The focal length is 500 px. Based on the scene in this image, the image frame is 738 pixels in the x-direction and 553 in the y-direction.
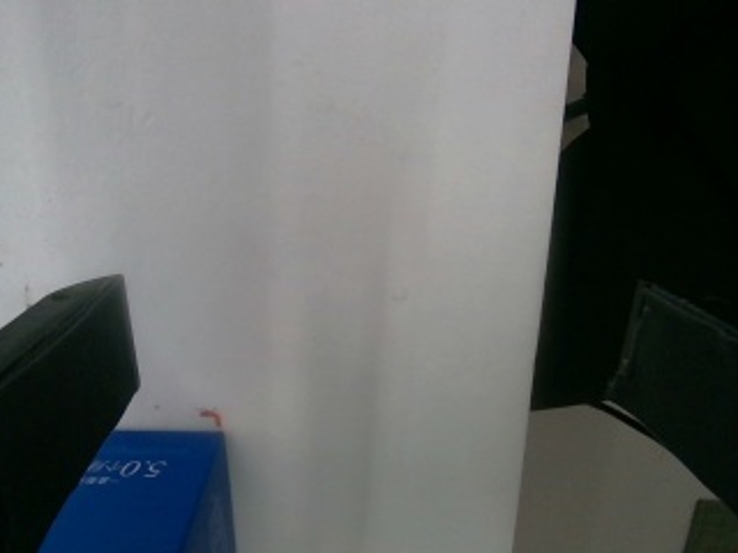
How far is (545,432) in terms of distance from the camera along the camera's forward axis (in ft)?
3.459

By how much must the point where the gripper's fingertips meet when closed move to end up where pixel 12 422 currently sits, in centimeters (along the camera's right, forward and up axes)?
(-4.3, -5.7, -1.0)

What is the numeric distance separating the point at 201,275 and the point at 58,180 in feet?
0.223

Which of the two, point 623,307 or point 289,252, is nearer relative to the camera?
point 289,252

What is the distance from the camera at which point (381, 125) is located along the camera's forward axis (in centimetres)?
19.6

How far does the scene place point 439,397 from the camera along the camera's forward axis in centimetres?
23.0

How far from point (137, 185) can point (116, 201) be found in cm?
1.1

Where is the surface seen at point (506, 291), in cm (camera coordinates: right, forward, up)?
(5.8, 21.9, -0.6)

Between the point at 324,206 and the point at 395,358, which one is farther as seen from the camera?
the point at 395,358

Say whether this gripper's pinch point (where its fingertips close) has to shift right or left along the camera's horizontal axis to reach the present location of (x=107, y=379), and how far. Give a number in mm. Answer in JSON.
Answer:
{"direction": "left", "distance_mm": 43}

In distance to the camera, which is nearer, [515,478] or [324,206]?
[324,206]

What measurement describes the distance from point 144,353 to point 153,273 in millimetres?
38

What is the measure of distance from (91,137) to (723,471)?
21.2cm

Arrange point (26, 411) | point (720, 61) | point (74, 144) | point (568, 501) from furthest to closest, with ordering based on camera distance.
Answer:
point (568, 501)
point (720, 61)
point (74, 144)
point (26, 411)

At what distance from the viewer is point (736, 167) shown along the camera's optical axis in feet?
1.043

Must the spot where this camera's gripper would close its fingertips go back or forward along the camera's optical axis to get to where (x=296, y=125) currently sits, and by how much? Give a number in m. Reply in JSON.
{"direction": "forward", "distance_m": 0.079}

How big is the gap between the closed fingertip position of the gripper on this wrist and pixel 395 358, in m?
0.114

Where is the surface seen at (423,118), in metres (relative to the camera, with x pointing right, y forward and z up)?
(0.021, 0.196, 0.061)

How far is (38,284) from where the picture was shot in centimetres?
20.2

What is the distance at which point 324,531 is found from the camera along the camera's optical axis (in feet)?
0.809

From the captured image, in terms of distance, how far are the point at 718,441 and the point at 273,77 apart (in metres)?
0.172

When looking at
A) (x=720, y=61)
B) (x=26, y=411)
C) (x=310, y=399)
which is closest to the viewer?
(x=26, y=411)

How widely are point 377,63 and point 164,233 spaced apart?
0.108 meters

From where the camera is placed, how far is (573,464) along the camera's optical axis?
108.2cm

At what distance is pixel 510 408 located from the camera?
23.4 cm

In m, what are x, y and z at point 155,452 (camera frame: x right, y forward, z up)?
(-0.092, 0.207, -0.076)

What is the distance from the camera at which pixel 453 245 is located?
211mm
